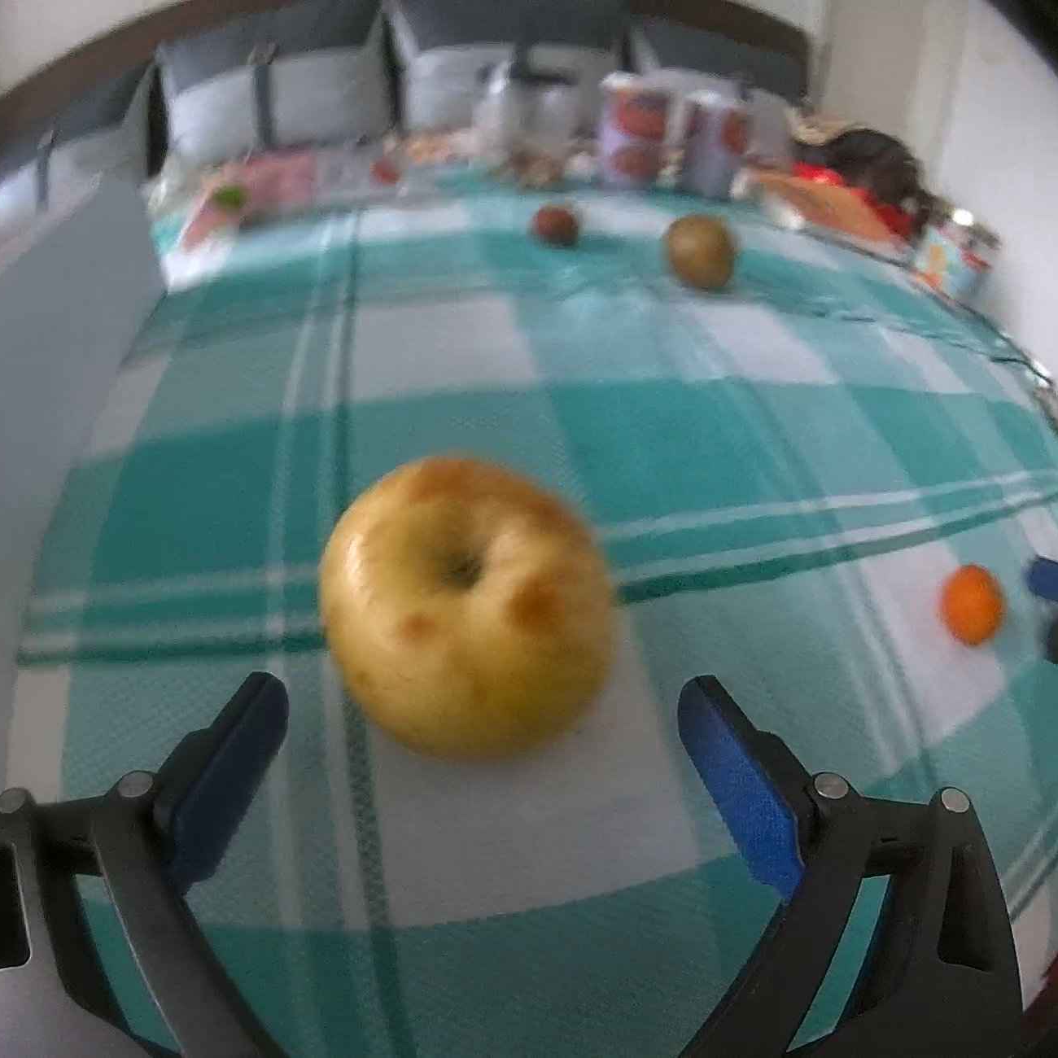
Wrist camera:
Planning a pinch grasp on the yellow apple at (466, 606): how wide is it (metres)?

0.059 m

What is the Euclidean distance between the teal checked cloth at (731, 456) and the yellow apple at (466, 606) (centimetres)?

13.5 cm

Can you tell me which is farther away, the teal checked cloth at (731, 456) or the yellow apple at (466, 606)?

the teal checked cloth

